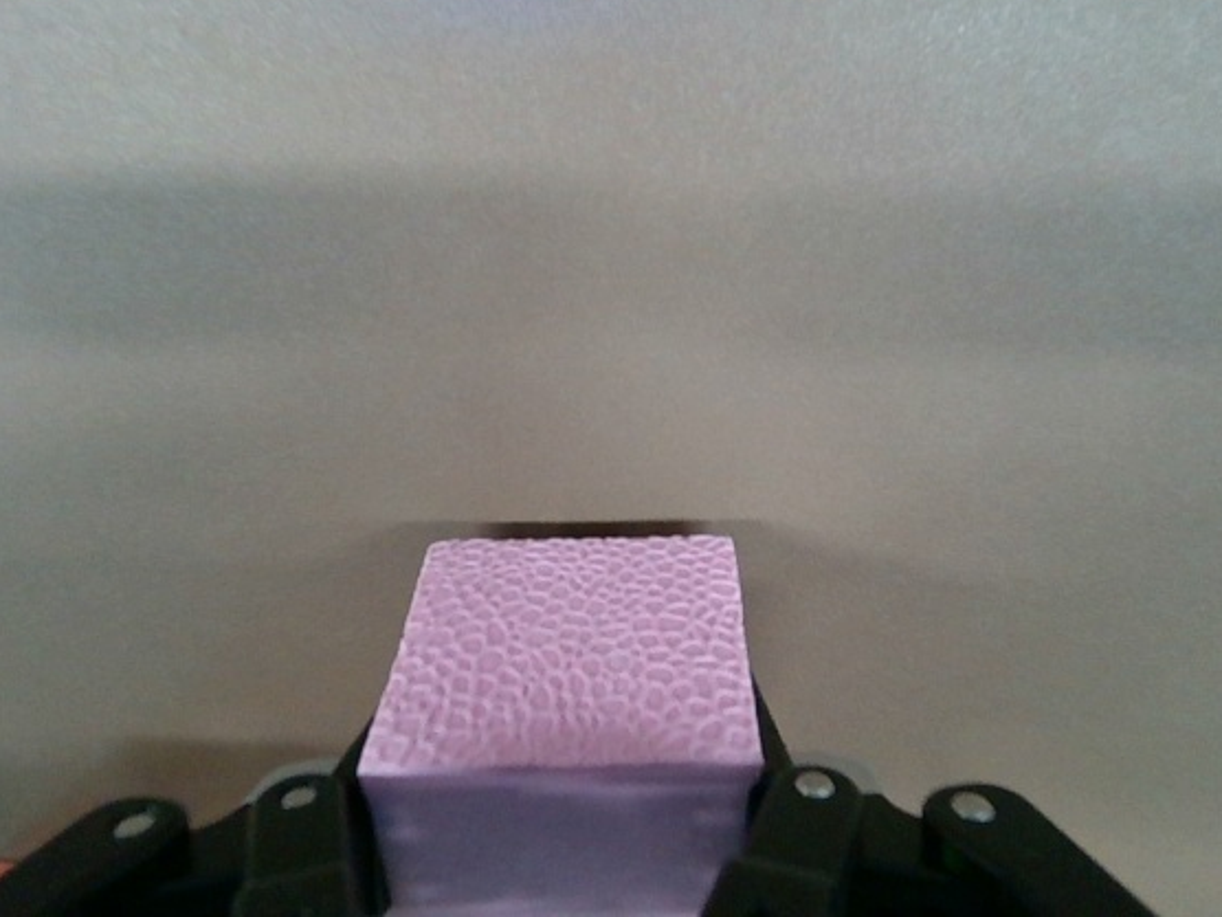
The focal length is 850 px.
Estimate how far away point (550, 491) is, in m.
0.179
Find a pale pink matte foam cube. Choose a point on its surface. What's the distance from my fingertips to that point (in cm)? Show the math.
Where the fingertips would meet: at (577, 702), depth ≈ 16.4 cm
Pale pink matte foam cube: at (563, 753), depth ≈ 11.9 cm
Ahead = object depth − fingertip depth = 11.9 − 16.4 = -4.5 cm
Right of the fingertips ≈ 0.1 cm
Down from the fingertips ≈ -0.9 cm
Straight-line distance = √(ahead² + right² + down²) = √((-4.5)² + 0.1² + (-0.9)²) = 4.6 cm
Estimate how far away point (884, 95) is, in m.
0.155
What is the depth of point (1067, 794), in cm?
20.1
